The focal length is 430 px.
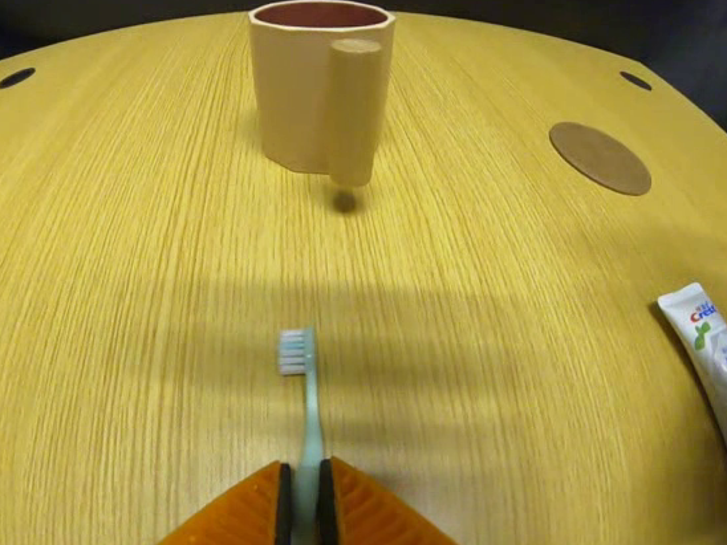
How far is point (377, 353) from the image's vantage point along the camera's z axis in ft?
0.551

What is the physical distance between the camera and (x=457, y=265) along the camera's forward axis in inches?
7.81

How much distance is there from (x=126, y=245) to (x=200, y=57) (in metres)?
0.253

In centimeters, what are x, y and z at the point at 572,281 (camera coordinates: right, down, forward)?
(10.8, 0.4, 20.0)

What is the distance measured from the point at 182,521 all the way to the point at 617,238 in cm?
27.5

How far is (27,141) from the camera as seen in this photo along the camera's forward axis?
241 millimetres

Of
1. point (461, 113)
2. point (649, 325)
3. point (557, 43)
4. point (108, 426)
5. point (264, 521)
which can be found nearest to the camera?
point (264, 521)

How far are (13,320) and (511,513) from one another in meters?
0.246

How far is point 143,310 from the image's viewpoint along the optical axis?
0.169 meters

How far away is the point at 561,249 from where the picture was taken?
0.697 feet

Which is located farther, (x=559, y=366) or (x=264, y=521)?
(x=559, y=366)

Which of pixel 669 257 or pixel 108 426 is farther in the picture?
pixel 669 257

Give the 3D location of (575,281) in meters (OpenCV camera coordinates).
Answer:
(0.110, 0.004, 0.200)

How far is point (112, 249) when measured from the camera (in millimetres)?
188

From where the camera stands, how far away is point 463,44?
0.383 m

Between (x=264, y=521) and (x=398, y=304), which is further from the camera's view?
(x=398, y=304)

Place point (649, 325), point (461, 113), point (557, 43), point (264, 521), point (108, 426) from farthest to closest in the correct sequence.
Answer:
point (557, 43) → point (461, 113) → point (649, 325) → point (108, 426) → point (264, 521)

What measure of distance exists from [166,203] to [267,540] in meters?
0.192

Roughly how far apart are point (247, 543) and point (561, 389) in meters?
0.142

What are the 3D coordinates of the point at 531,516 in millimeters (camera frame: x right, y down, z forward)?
(69, 104, 130)

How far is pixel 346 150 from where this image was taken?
18.7 centimetres

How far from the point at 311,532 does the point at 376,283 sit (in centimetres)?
11.9

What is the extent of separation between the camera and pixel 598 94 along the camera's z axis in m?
0.357
